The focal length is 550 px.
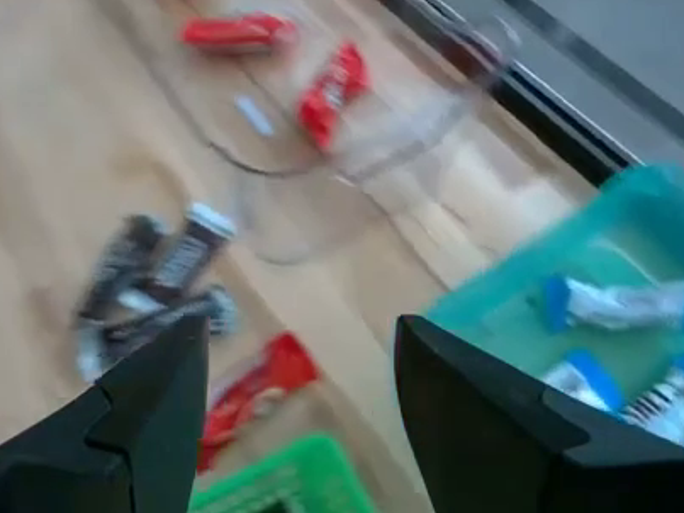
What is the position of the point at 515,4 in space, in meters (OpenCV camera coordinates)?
(0.535, -0.793, 1.817)

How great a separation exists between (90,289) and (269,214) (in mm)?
120

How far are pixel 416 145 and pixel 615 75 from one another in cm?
152.7

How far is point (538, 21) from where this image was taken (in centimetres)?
177.9

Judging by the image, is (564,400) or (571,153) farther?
(571,153)

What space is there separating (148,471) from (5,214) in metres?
0.349

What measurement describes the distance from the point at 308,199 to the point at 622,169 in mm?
200

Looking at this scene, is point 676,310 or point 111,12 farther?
point 111,12

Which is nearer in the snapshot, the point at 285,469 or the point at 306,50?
the point at 285,469

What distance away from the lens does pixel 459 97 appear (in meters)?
0.421

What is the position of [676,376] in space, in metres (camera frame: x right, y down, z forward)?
(0.169, 0.061, 0.309)

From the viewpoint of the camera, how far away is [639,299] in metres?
0.321

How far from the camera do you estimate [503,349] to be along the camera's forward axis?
1.065 ft

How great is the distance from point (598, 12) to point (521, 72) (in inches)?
65.48

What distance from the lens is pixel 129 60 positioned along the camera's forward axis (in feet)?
1.382

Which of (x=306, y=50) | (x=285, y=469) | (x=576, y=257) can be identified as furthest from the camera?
(x=306, y=50)

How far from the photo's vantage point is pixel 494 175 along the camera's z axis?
0.388 metres

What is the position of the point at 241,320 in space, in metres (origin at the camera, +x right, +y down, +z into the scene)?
(-0.059, 0.037, 0.322)

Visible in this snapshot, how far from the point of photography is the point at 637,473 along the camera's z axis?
0.174ft

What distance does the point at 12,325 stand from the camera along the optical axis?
1.008ft

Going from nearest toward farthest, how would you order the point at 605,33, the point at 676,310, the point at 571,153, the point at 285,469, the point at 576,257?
the point at 285,469
the point at 676,310
the point at 576,257
the point at 571,153
the point at 605,33

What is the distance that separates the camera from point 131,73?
0.415 metres

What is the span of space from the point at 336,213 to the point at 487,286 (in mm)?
112
